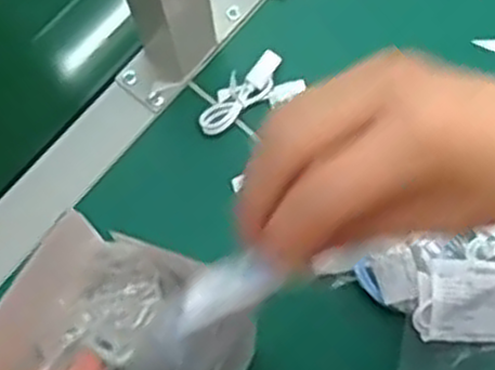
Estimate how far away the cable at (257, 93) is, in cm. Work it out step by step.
Edges: (207, 136), (299, 78)
Actual size ≈ 7.5 cm
Apparent size = √((299 − 207)² + (136 − 78)²) = 109 px
Focal length ≈ 840 px
Depth = focal length × actual size / apparent size = 840 × 7.5 / 109 = 57.8 cm
